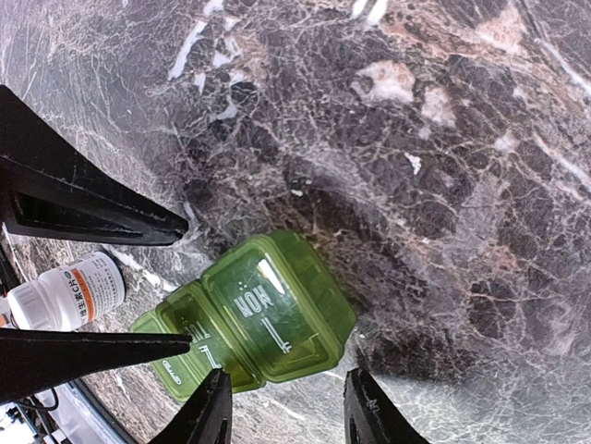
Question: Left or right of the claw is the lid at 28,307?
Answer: Left.

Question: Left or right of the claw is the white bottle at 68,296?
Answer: Left.

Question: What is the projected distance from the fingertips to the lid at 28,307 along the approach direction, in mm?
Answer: Around 15 mm.

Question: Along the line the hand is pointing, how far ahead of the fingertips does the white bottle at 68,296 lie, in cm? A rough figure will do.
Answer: Around 3 cm.

